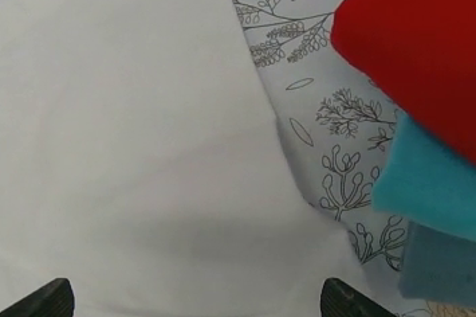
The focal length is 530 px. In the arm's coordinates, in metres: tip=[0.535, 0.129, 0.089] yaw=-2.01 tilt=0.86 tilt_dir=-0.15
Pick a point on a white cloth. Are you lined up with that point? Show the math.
White cloth: at (138, 183)
Spot straight below the gripper: (252, 259)
Error right in the picture ~ -0.051 m
Error up in the picture ~ 0.030 m
Picture right, in the arm's axes = (cos(yaw), sin(yaw)) = (cos(-2.01), sin(-2.01)) = (-0.425, -0.905)
Picture up, in the arm's axes = (-sin(yaw), cos(yaw)) = (0.905, -0.425)
Move = error right * picture right + error up * picture up = -0.051 * (-0.425, -0.905) + 0.030 * (0.905, -0.425) = (0.049, 0.033) m
New position = tip + move = (0.535, 0.129) + (0.049, 0.033) = (0.584, 0.162) m
Length of the move = sqrt(0.049**2 + 0.033**2) = 0.059 m
Lined up (within 0.02 m)? 0.059 >= 0.02, so no
